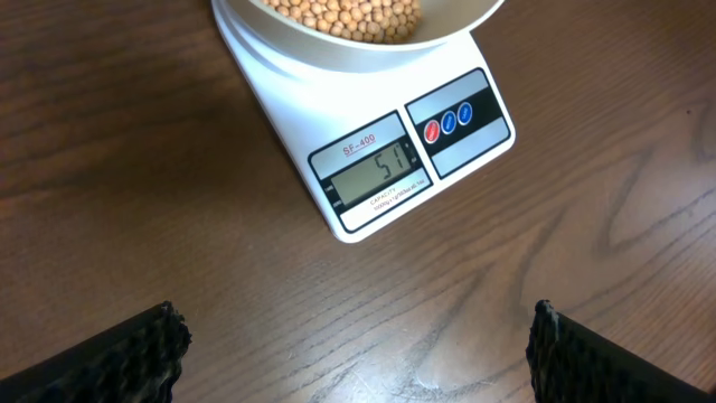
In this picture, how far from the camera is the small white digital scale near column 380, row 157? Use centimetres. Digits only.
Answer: 23.0
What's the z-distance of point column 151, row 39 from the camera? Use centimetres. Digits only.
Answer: 22.2
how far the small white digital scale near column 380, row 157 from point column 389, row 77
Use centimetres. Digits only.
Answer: 5.2
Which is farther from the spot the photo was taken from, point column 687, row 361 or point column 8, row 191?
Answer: point column 687, row 361
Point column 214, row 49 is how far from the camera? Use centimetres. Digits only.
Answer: 23.1
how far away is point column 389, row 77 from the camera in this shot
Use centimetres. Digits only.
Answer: 23.3
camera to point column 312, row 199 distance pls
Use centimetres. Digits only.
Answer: 23.5
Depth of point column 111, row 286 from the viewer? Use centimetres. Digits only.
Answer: 20.2
